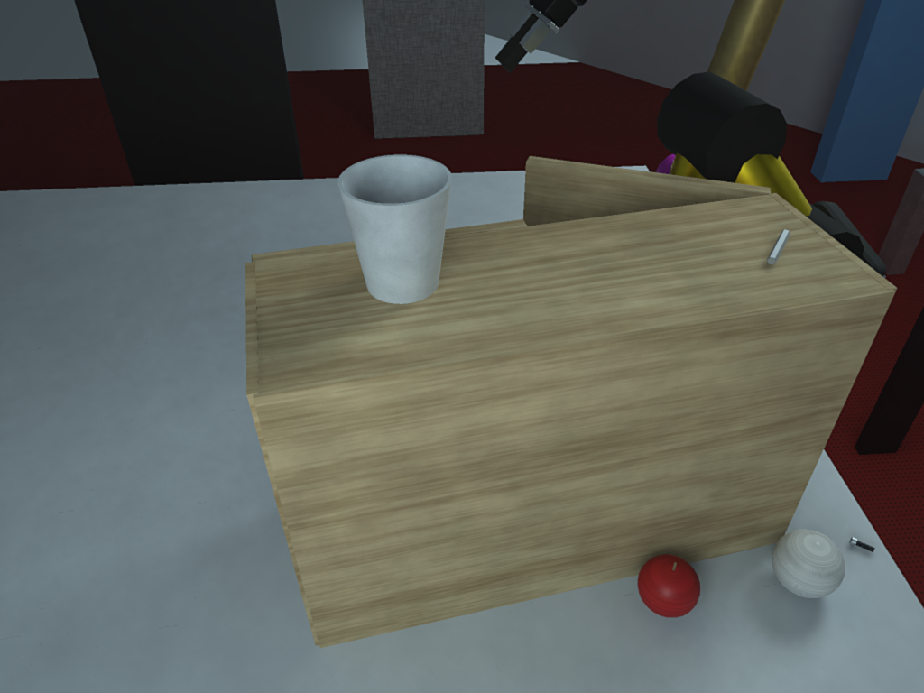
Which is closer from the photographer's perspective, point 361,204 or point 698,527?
point 361,204

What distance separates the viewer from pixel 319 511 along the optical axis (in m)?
0.56

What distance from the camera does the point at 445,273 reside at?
1.942 feet

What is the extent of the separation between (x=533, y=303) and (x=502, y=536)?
224 mm

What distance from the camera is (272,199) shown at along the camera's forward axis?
1.41 meters

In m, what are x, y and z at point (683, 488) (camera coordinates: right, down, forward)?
(0.208, 0.133, 0.666)

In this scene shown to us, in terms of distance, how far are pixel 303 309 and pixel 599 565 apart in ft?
1.30

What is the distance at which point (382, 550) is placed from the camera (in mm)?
614

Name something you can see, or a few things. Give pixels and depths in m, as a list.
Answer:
- ball [808, 563]: 0.687 m
- cup [399, 229]: 0.506 m

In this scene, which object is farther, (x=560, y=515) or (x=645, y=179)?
(x=645, y=179)

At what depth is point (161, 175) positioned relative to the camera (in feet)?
8.36

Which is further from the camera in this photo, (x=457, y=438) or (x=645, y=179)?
(x=645, y=179)

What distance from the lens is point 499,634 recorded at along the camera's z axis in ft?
2.28

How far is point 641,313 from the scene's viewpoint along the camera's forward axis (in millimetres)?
546

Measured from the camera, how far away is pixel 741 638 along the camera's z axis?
2.264 ft

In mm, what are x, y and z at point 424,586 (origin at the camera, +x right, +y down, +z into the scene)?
(-35, 225, 664)

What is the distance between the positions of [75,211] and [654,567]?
125.6 centimetres

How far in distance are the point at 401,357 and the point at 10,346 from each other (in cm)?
83.1
